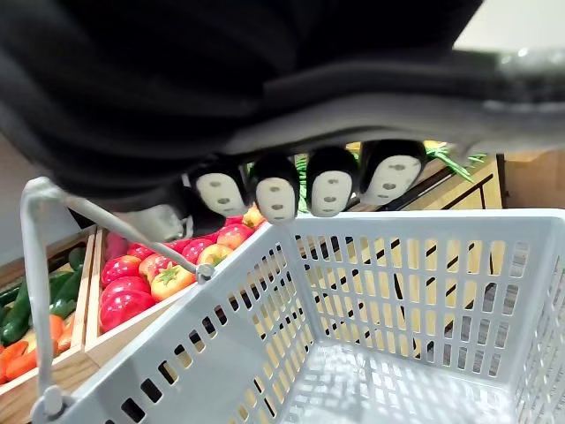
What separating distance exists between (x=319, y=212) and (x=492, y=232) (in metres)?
0.200

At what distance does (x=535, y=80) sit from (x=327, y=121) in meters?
0.039

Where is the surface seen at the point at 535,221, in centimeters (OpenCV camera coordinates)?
(19.3, -0.2, 19.7)

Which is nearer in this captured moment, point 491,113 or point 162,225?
point 491,113

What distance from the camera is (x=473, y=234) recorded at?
0.730ft

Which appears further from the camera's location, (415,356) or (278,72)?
(415,356)

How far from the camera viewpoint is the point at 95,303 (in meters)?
0.455

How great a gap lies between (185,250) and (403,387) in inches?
16.36

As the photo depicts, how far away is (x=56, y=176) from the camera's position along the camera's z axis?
62mm

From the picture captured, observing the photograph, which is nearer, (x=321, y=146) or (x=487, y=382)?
(x=321, y=146)

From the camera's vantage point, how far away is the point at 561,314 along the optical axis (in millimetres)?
179

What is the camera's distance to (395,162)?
73 mm

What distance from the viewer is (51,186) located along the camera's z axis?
0.091 m

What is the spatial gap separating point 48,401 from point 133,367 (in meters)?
0.046

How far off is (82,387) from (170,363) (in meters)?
0.056

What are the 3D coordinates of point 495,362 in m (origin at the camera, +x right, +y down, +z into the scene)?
(0.216, 0.137, 0.260)

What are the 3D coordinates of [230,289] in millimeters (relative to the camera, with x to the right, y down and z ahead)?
(-42, 62, 249)

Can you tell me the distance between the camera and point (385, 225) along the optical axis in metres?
0.256

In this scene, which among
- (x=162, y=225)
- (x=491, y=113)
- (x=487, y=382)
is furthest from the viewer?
(x=487, y=382)

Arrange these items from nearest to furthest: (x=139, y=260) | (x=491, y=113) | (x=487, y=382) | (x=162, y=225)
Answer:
(x=491, y=113) → (x=162, y=225) → (x=487, y=382) → (x=139, y=260)

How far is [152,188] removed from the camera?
0.230 ft

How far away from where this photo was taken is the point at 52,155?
2.21 inches

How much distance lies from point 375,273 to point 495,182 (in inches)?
32.29
